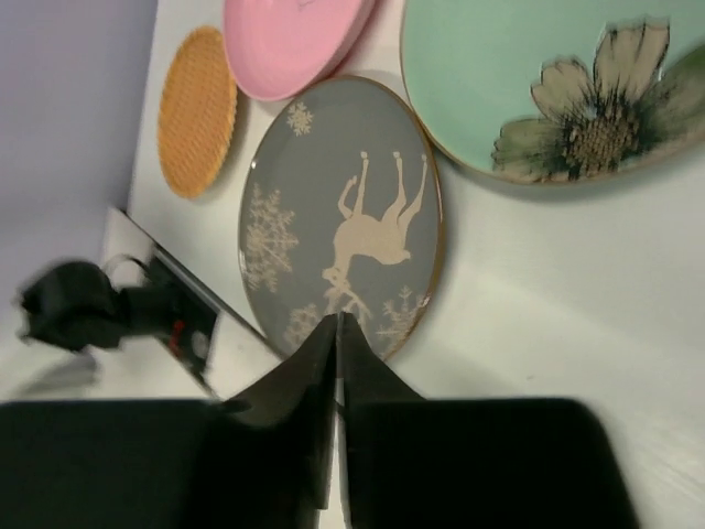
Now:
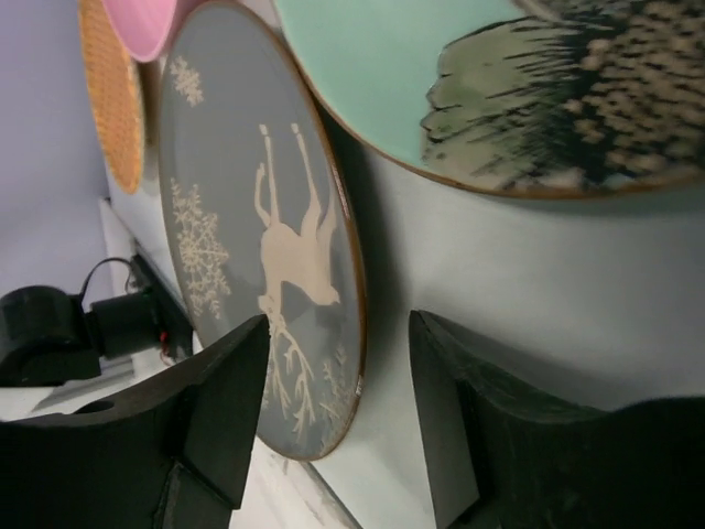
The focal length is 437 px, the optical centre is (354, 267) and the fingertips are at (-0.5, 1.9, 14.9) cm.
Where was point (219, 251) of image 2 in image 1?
[289, 240]
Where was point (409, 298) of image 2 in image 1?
[465, 252]
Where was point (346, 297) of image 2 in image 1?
[420, 253]
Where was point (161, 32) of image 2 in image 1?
[295, 85]
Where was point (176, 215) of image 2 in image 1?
[251, 211]
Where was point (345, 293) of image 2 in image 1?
[419, 251]
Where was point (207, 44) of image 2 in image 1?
[335, 99]
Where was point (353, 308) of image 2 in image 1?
[428, 257]
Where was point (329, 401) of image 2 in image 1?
[388, 327]
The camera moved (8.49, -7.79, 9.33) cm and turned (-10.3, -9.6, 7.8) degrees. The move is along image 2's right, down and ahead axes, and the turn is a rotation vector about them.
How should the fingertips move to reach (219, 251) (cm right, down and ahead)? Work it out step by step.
Match in image 1: (289, 240)
Lens distortion: small
Corrected for the turn = (289, 240) rotated by (10.3, 9.6, -7.8) degrees = (353, 165)
Disparity in x = 353 − 219 = 134 px
Pixels from centre = 353 − 354 = -1 px
Depth = (focal length × move right − pixels from centre × move ahead) ÷ disparity = (437 × 8.49 − (-1) × 9.33) ÷ 134 = (3710.13 − (-9.33)) ÷ 134 = 3719.46 ÷ 134 = 27.8 cm
Right of the camera = (x − centre x) × depth ÷ focal length = (219 − 354) × 27.8 ÷ 437 = -8.6 cm
Down from the camera = (y − centre y) × depth ÷ focal length = (251 − 267) × 27.8 ÷ 437 = -1.0 cm
From the fingertips = (right, down, depth) − fingertips = (-8.6, -1.0, 27.8) − (-0.5, 1.9, 14.9) = (-8.1, -2.9, 12.9) cm
Between the fingers? no
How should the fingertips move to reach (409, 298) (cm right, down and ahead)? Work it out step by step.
Match in image 1: (465, 252)
Lens distortion: small
Corrected for the turn = (465, 252) rotated by (10.3, 9.6, -7.8) degrees = (542, 147)
Disparity in y = 147 − 298 = -151 px
Pixels from centre = 147 − 267 = -120 px
Depth = (focal length × move down − pixels from centre × move ahead) ÷ disparity = (437 × (-7.79) − (-120) × 9.33) ÷ (-151) = (-3404.23 − (-1119.6)) ÷ (-151) = -2284.63 ÷ (-151) = 15.1 cm
Right of the camera = (x − centre x) × depth ÷ focal length = (409 − 354) × 15.1 ÷ 437 = 1.9 cm
Down from the camera = (y − centre y) × depth ÷ focal length = (298 − 267) × 15.1 ÷ 437 = 1.1 cm
From the fingertips = (right, down, depth) − fingertips = (1.9, 1.1, 15.1) − (-0.5, 1.9, 14.9) = (2.4, -0.8, 0.2) cm
Between the fingers? maybe
